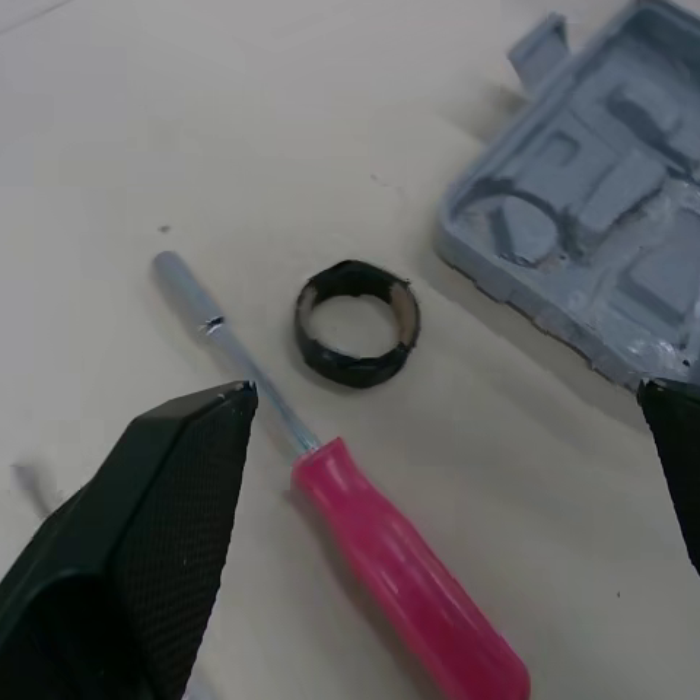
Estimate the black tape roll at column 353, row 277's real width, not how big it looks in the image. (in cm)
Around 4.0cm across.
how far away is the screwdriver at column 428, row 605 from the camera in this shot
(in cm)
Looks like 14.5cm.
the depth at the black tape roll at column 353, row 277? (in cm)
It's roughly 19.3cm from the lens.
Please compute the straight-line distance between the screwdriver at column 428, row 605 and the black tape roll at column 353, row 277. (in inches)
Roughly 4.1in.
